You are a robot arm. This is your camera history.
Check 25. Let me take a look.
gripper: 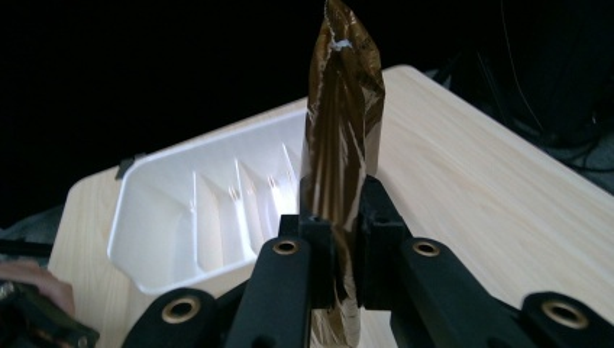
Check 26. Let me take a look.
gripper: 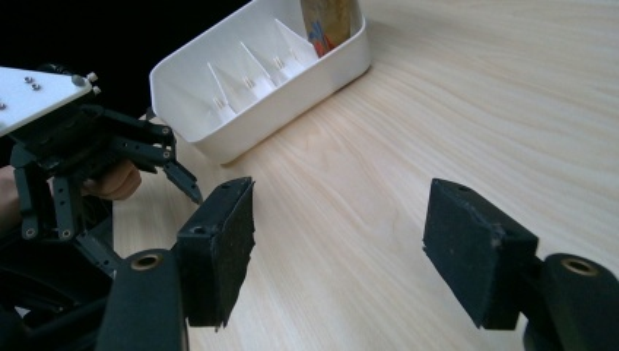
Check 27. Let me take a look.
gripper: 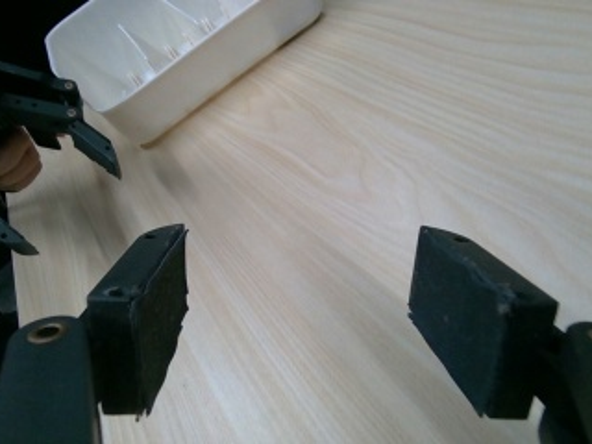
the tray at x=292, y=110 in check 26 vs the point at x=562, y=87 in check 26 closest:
The point at x=562, y=87 in check 26.
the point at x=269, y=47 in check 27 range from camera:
35 cm.
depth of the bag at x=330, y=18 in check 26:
32 cm.
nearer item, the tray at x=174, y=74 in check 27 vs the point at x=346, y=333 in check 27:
The point at x=346, y=333 in check 27.
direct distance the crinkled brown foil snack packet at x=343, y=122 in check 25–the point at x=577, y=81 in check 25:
128 cm.
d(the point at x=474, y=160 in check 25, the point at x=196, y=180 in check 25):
33 cm.
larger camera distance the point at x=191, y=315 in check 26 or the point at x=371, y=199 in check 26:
The point at x=371, y=199 in check 26.
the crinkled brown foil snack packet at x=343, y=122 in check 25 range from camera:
8 cm.
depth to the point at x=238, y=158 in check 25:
37 cm.
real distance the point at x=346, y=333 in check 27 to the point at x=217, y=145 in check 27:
19 cm.
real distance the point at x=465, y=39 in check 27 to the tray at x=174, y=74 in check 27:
21 cm.
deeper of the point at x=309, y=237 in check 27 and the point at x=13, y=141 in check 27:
The point at x=13, y=141 in check 27.
